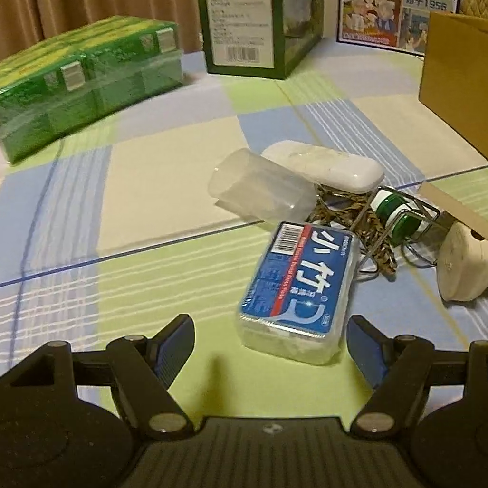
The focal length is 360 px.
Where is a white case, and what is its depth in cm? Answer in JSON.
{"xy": [324, 166], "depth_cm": 27.2}
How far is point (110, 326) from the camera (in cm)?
20.8
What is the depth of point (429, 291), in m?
0.222
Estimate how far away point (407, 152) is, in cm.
33.8
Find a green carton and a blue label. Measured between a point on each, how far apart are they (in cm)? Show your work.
Green carton: pixel (258, 9), depth ≈ 39.8 cm
Blue label: pixel (296, 294), depth ≈ 18.8 cm
Difference across the image ≈ 32.8 cm
Depth difference = 39.8 - 18.8 = 21.0 cm
Straight-line distance = √(difference across the image² + depth difference²) = √(32.8² + 21.0²) = 38.9 cm
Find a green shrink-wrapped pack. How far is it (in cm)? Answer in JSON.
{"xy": [87, 85], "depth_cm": 36.0}
